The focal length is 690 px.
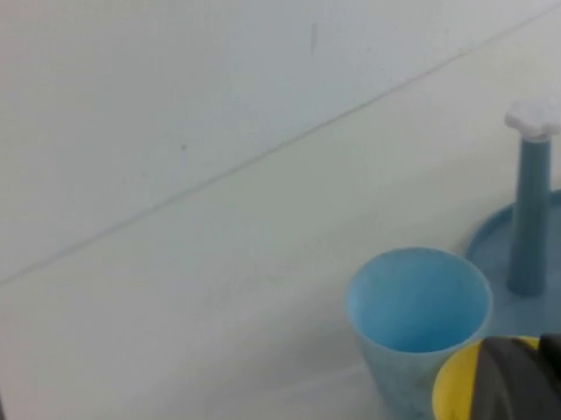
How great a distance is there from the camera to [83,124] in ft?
1.888

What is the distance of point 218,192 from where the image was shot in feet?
2.137

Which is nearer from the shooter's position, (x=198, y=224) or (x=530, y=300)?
(x=530, y=300)

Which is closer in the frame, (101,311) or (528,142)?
(528,142)

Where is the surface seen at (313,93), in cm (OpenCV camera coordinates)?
(3.2, -11.1, 66.6)

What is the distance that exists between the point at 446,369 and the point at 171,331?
0.798ft

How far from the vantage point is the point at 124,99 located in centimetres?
58.1

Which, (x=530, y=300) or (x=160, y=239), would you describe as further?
(x=160, y=239)

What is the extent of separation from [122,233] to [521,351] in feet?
1.849

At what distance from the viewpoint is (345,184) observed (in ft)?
2.028

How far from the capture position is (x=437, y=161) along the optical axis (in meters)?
0.613

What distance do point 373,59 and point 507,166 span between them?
0.567 feet

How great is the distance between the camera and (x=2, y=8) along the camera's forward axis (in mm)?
502

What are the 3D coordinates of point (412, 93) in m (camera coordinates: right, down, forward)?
(0.131, -0.116, 0.699)

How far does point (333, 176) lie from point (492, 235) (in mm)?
157

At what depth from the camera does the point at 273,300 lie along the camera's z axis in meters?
0.534

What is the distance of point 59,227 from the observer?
614 millimetres

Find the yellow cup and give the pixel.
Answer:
[455,404]
